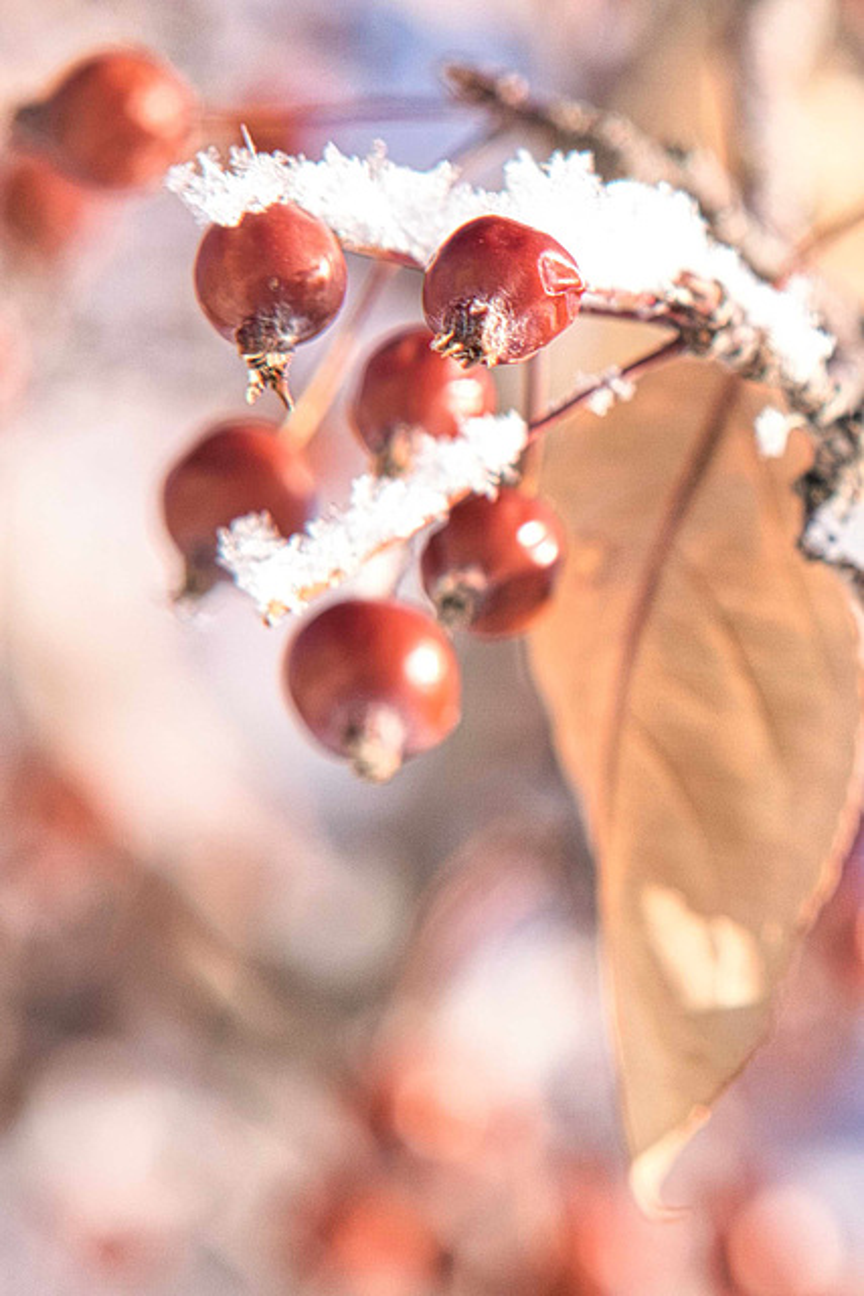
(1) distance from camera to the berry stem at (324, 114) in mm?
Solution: 135
